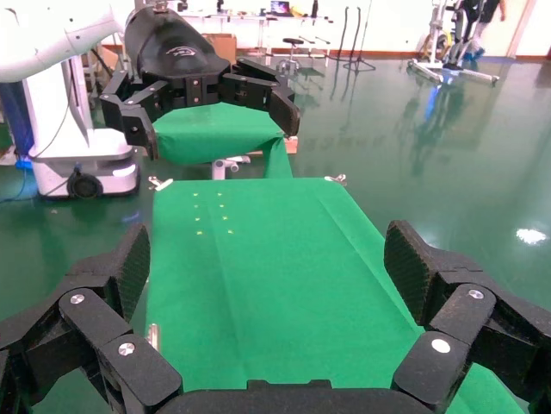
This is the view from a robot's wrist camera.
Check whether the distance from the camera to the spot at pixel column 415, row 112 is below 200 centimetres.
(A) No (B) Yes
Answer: (A)
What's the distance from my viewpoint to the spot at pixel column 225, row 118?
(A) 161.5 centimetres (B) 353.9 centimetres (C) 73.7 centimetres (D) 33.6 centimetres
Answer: (A)
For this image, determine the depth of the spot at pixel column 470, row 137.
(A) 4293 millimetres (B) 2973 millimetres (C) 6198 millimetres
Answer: (B)
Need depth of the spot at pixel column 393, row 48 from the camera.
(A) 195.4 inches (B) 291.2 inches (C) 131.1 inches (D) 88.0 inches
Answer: (A)
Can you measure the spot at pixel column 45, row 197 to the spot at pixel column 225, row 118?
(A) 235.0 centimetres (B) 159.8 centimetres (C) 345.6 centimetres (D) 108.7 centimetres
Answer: (D)
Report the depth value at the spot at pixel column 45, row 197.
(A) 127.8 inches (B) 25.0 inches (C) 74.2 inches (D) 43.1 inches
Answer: (C)
